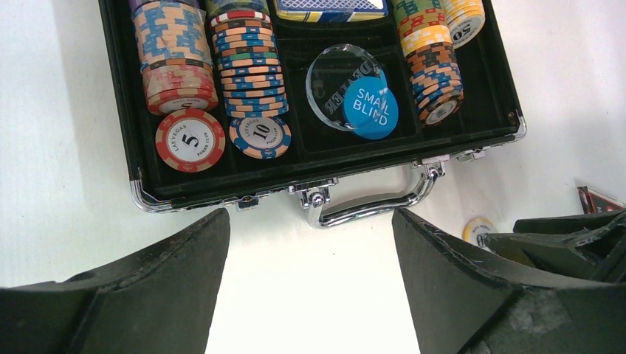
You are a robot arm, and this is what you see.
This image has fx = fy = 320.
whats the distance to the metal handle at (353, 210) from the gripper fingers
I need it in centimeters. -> 9.3 cm.
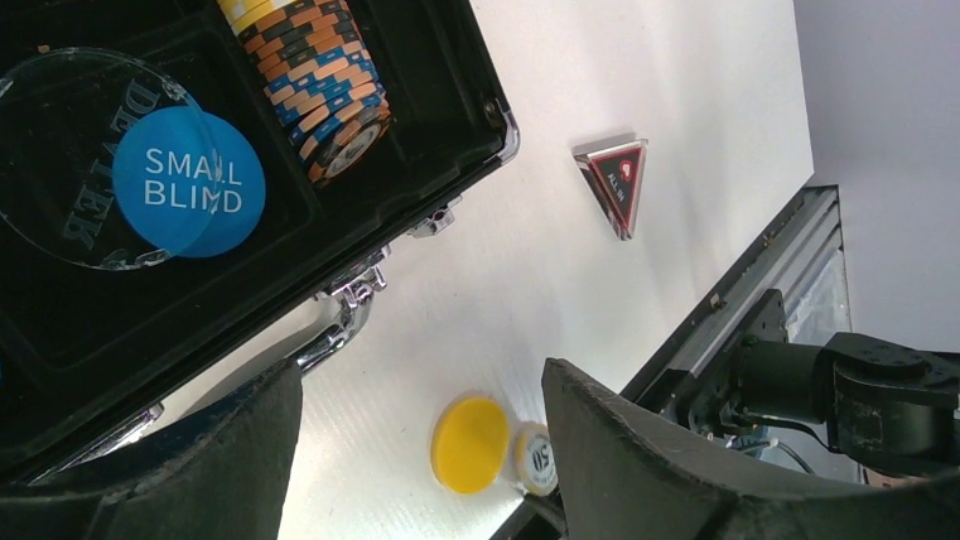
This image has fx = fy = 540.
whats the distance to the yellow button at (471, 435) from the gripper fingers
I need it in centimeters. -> 14.1 cm.
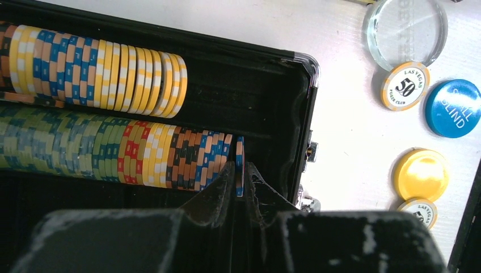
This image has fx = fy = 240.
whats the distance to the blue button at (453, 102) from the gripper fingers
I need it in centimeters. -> 19.6 cm.
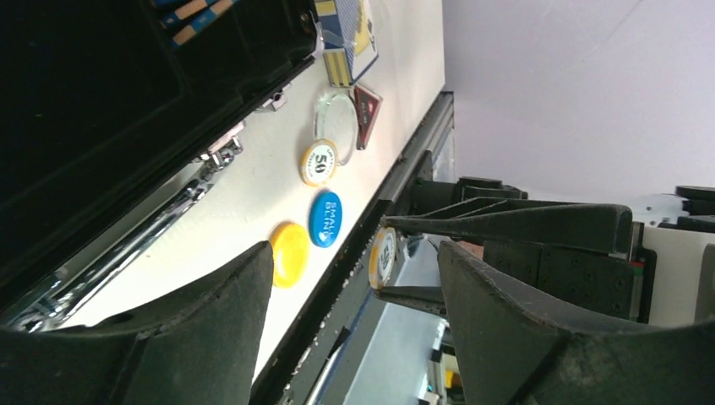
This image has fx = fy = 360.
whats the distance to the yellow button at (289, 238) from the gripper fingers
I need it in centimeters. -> 13.5 cm.
